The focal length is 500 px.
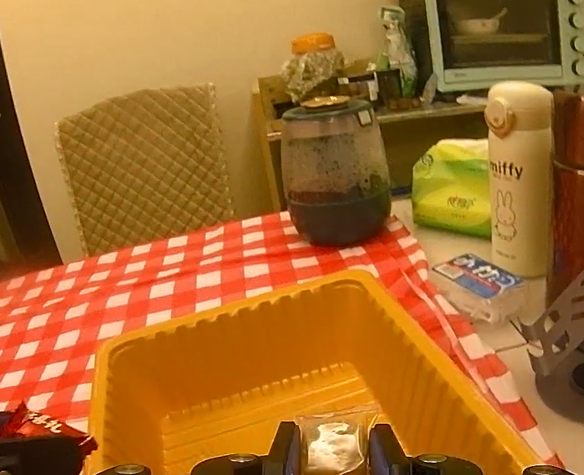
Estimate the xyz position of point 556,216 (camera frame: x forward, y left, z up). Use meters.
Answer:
(0.376, -0.212, 0.022)

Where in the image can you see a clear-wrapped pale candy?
(333, 448)

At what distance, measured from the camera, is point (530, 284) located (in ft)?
1.482

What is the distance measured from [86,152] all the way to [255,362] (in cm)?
103.7

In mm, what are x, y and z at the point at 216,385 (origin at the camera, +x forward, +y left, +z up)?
(376, 59, -111)

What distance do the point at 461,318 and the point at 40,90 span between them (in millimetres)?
1434

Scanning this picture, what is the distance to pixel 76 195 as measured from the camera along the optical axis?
1251mm

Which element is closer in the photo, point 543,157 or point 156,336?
point 156,336

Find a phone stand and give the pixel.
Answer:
[582,346]

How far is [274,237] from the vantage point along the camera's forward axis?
66.2cm

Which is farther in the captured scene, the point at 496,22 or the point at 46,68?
the point at 46,68

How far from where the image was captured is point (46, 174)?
58.00 inches

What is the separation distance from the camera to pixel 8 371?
0.480m

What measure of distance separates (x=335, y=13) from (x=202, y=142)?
0.535 m

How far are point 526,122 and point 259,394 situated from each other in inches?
12.74

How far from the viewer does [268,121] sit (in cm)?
115.9

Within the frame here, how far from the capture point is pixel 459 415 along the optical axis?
24.4 cm

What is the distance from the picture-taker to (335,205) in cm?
57.4

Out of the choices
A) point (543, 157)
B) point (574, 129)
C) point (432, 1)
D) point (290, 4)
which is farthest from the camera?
point (290, 4)

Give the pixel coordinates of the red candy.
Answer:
[37,425]
